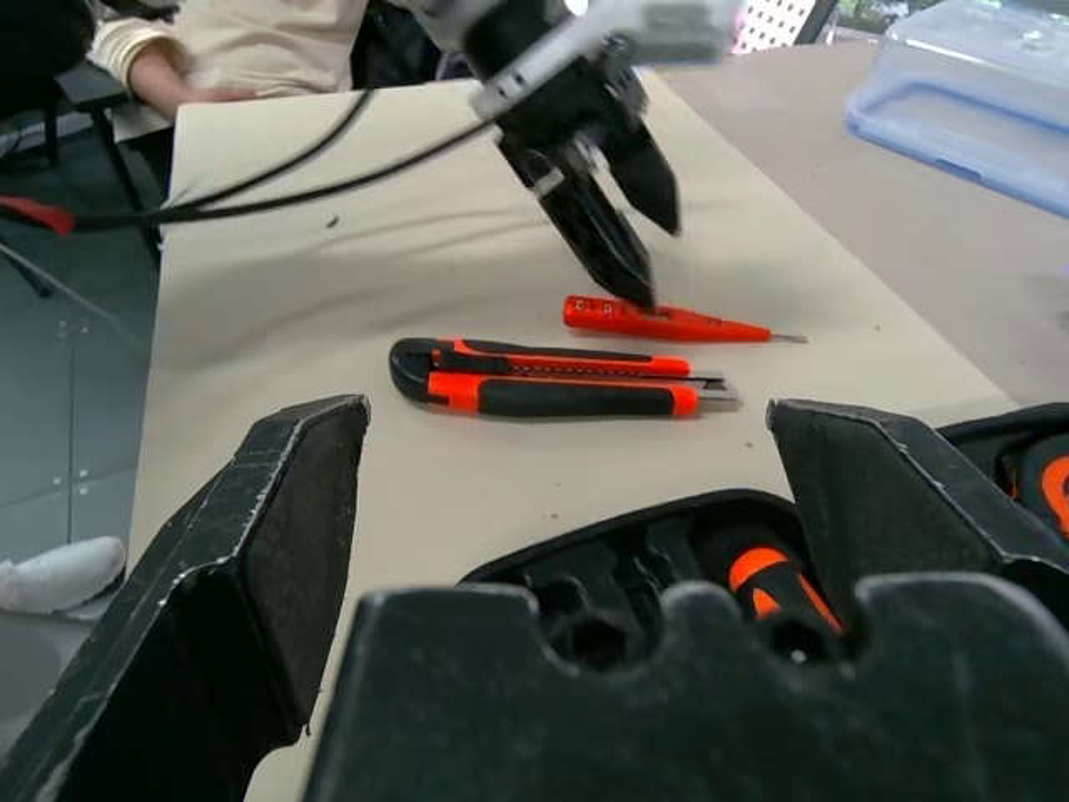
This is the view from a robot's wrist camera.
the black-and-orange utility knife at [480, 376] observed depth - 29 centimeters.
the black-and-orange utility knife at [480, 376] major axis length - 15 centimeters.
